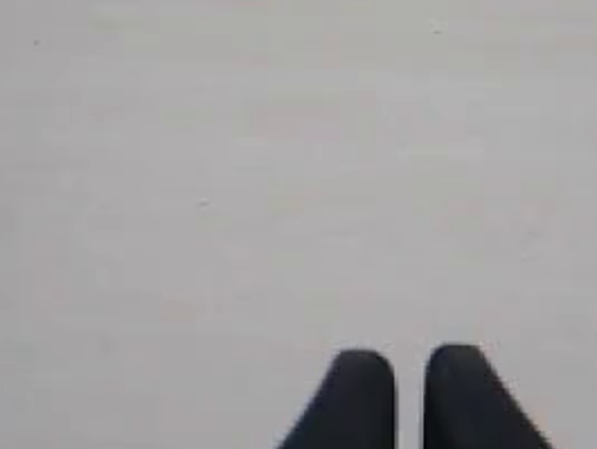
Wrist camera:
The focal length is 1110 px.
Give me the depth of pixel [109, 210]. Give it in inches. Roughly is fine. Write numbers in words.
Eighteen inches

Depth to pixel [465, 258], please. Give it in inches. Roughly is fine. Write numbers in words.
Seventeen inches

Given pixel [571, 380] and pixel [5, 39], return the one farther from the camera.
Pixel [5, 39]

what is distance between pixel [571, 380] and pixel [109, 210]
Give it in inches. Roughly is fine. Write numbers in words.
Eight inches

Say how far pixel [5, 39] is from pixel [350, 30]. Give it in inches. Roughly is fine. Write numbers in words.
Seven inches

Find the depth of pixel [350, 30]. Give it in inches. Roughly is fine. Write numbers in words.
Twenty-two inches

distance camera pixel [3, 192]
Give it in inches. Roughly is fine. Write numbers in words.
Eighteen inches

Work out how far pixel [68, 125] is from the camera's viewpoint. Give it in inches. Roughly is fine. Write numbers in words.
Twenty inches

